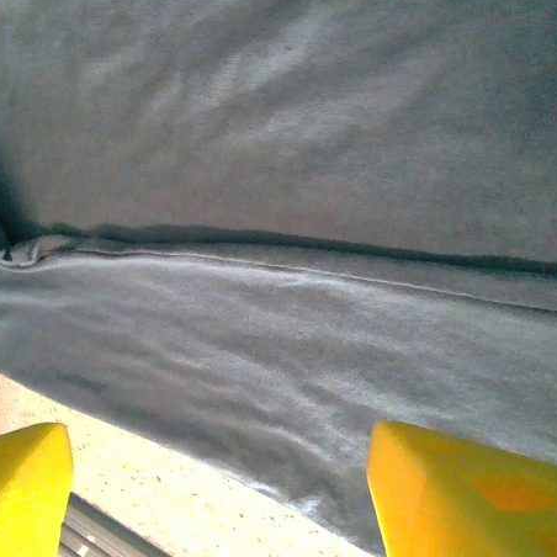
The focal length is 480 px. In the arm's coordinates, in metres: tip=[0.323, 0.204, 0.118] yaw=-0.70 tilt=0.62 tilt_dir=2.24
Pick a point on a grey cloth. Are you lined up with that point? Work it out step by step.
Grey cloth: pixel (247, 150)
Where the gripper would land, going straight down: (385, 279)
Error right in the picture ≈ -0.058 m
Error up in the picture ≈ 0.043 m
Picture right, in the arm's axes = (cos(yaw), sin(yaw)) = (cos(-0.70), sin(-0.70)) = (0.765, -0.644)
Picture up, in the arm's axes = (-sin(yaw), cos(yaw)) = (0.644, 0.765)
Move = error right · picture right + error up · picture up = -0.058 · (0.765, -0.644) + 0.043 · (0.644, 0.765) = (-0.017, 0.070) m
Goal = tip + move = (0.323, 0.204) + (-0.017, 0.070) = (0.306, 0.274) m
Distance to move = √((-0.017)² + 0.070²) = 0.072 m
Lined up (within 0.02 m)? 0.072 ≥ 0.02, so no
